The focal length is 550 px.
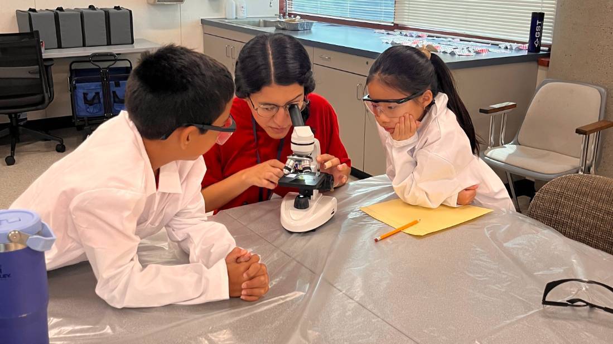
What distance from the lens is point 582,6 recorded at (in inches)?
118

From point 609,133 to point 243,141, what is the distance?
2.23 meters

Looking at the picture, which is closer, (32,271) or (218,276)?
(32,271)

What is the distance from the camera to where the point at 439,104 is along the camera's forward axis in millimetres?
1710

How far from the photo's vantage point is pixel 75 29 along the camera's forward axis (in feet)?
14.7

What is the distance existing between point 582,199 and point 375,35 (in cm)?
284

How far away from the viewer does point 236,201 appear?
1.80m

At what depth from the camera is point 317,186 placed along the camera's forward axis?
1430 mm

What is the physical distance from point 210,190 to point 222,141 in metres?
0.43

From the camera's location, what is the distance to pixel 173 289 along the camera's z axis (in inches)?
43.5

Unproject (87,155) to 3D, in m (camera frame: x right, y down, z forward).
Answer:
(-0.43, -0.03, 1.08)

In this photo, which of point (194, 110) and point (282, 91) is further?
point (282, 91)

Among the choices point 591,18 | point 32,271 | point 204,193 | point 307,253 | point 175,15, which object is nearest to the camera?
point 32,271

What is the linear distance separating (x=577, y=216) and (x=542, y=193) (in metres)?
0.12

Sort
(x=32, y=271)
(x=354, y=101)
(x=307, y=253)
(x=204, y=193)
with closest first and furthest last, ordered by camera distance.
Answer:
(x=32, y=271) → (x=307, y=253) → (x=204, y=193) → (x=354, y=101)

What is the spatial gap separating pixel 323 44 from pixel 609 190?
2473mm

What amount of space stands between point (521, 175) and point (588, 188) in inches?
51.2

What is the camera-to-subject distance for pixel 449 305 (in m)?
1.13

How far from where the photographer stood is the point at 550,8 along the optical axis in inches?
133

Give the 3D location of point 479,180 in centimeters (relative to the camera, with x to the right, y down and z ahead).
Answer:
(55, 3, 172)

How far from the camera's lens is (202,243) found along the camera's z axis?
4.24 feet

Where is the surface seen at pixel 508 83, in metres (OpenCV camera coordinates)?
(1.25, -0.55, 3.38)

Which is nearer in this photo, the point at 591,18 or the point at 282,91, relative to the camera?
the point at 282,91
